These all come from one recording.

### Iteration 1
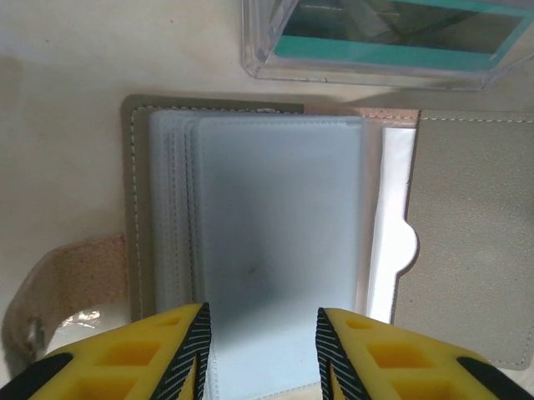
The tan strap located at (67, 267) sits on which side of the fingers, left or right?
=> Left
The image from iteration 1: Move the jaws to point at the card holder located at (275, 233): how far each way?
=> Right: 0.4 centimetres and up: 1.7 centimetres

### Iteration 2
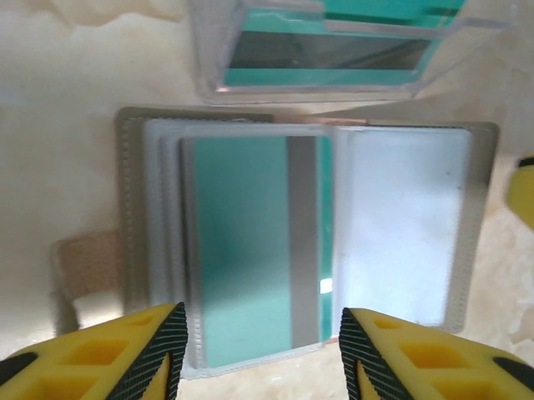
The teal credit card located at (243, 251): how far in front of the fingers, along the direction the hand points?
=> 3.5 centimetres

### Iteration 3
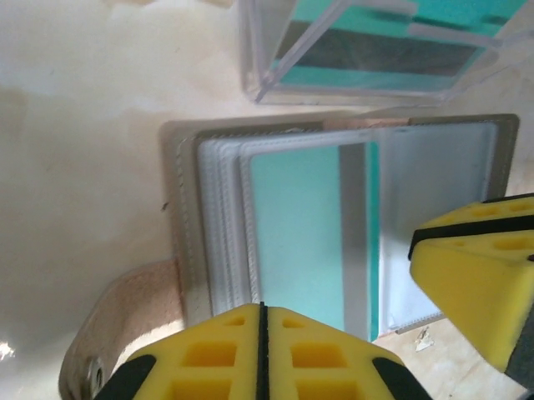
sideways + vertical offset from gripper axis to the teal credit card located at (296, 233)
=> Right: 1.1 centimetres and up: 1.2 centimetres
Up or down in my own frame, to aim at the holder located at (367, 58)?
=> Up

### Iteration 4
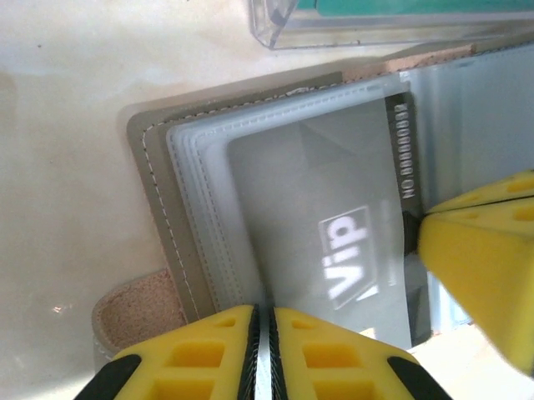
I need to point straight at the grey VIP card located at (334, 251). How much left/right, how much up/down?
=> Right: 2.0 centimetres and up: 1.9 centimetres
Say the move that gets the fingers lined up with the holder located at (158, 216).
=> Left: 2.8 centimetres and up: 3.1 centimetres
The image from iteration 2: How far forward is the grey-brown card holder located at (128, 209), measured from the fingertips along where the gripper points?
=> 3.4 centimetres
